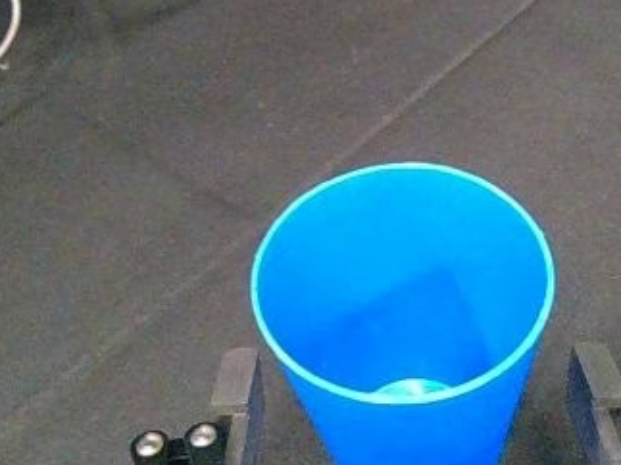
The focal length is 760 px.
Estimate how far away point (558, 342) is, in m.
0.24
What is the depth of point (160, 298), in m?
0.26
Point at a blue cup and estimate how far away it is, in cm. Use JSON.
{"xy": [404, 327], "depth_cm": 21.2}
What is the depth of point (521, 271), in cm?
17.2
